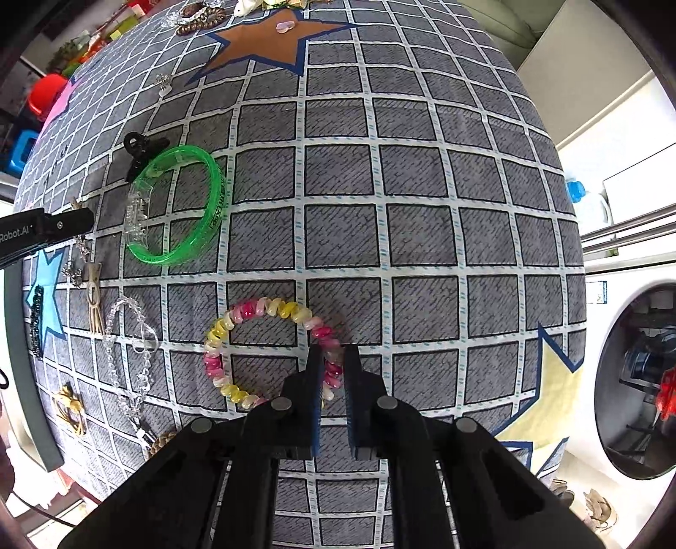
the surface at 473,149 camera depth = 0.13 meters
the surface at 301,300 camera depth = 0.13 meters
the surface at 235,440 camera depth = 0.07 meters
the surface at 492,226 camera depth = 0.13 meters
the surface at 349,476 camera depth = 0.12 meters
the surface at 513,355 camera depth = 0.12 meters
